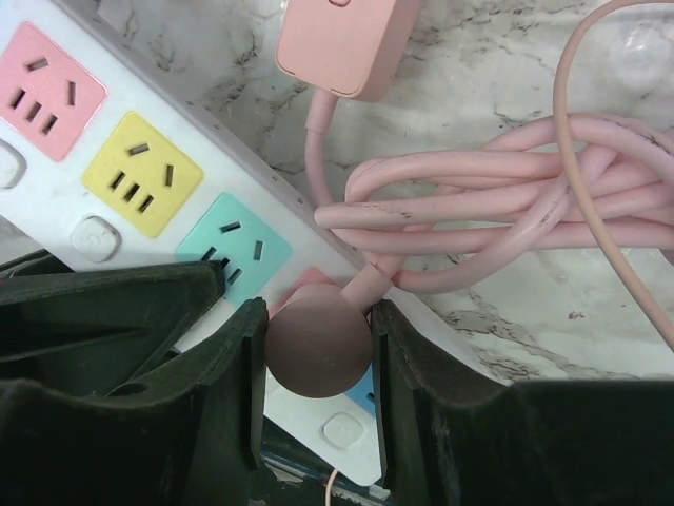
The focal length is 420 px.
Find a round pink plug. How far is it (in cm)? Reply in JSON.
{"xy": [318, 343], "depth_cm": 12.9}
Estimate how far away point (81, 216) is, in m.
0.15
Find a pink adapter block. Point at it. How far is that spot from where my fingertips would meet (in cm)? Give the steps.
Where the fingertips would meet: at (322, 310), depth ≈ 14.9 cm
Pink adapter block: at (342, 42), depth ≈ 13.9 cm
Ahead = object depth - fingertip depth = 13.9 - 14.9 = -1.0 cm
Right of the fingertips ≈ 0.7 cm
Down from the fingertips ≈ -9.1 cm
Straight-line distance = sqrt(ahead^2 + right^2 + down^2) = sqrt((-1.0)^2 + 0.7^2 + (-9.1)^2) = 9.2 cm
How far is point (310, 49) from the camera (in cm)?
14.3
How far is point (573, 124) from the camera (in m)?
0.12
